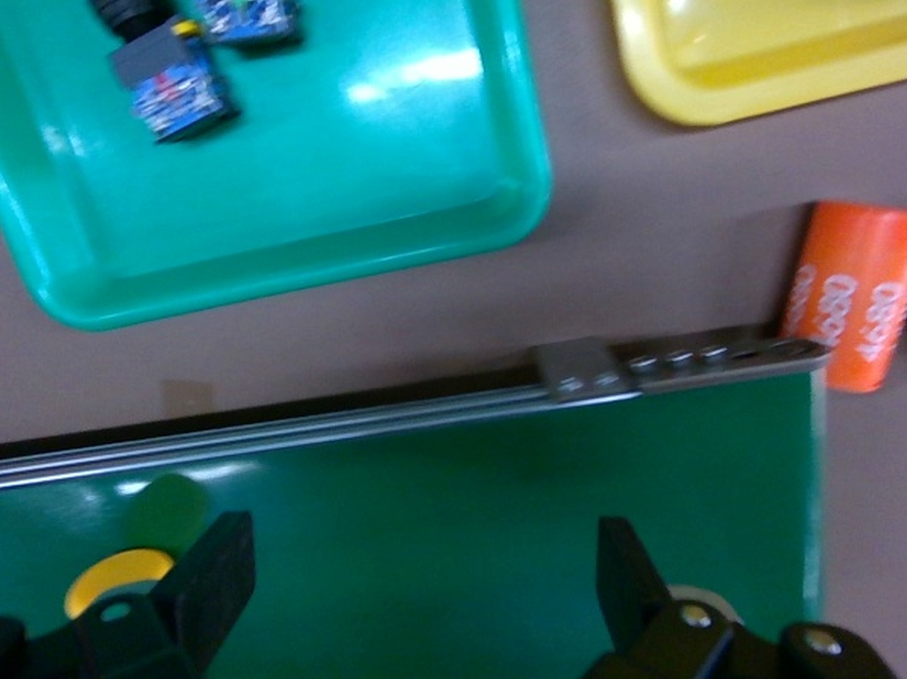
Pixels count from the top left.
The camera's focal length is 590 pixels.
Aiming the end effector at the orange cylinder at (865,253) requires, in the camera image, a move up.
Horizontally, the yellow tray at (730,35) is offset from the gripper to the right.
The green tray at (382,149) lies roughly 18.3 centimeters from the fingertips.
Centering the tool tip on the orange cylinder at (865,253) calls for a sideways translation of 18.0 centimeters to the right.
The remaining forward travel before the fingers are even with the orange cylinder at (865,253) is 9.1 centimeters.
Ignoring sideways offset, the yellow tray at (730,35) is ahead of the fingertips along the gripper's pointing direction by 11.3 centimeters.
